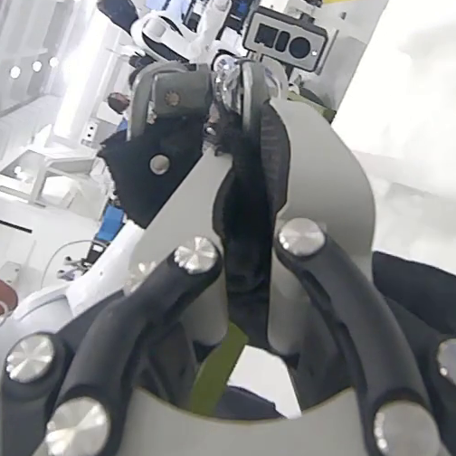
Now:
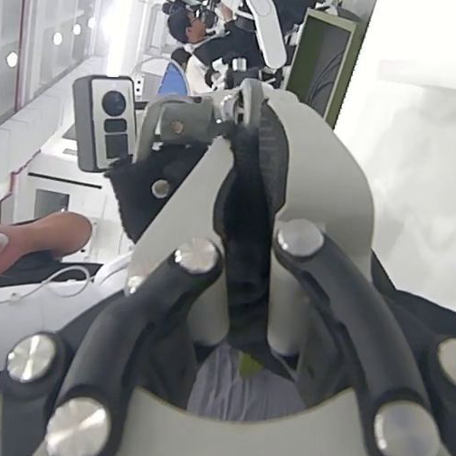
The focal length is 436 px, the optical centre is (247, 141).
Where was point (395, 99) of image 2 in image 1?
hidden
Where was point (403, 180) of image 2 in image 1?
hidden
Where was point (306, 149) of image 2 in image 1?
moved
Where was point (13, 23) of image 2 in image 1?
out of view
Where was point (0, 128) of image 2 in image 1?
out of view
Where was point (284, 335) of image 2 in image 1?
on the gripper
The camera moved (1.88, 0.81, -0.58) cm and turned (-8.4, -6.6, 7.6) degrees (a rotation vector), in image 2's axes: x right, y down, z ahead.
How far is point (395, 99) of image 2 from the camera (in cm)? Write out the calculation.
In image 1: hidden, so can't triangulate
Estimated depth ≈ 47.1 cm
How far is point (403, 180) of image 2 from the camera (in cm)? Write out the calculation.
In image 1: hidden, so can't triangulate
Estimated depth ≈ 42.6 cm
